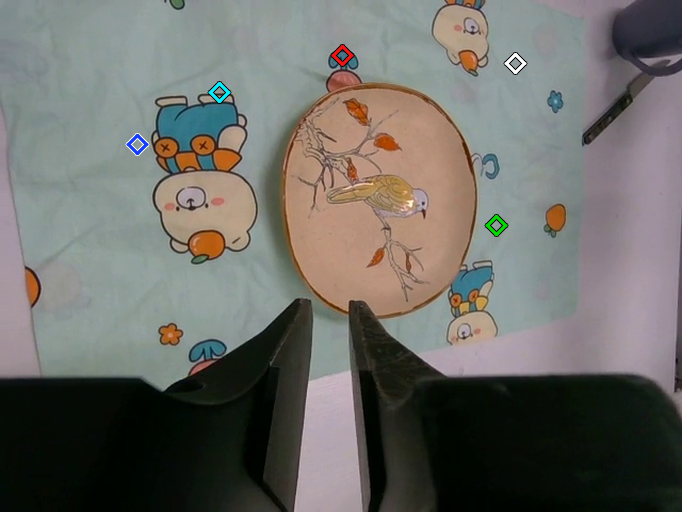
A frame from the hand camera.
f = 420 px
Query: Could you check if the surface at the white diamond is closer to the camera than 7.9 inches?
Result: No.
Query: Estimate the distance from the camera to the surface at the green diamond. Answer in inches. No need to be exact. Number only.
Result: 18
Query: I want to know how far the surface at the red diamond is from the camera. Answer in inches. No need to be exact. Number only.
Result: 14
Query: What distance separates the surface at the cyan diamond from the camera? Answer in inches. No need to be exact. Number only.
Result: 12
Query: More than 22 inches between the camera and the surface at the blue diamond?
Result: No.
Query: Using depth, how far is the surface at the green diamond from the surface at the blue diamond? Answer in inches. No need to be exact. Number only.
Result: 14
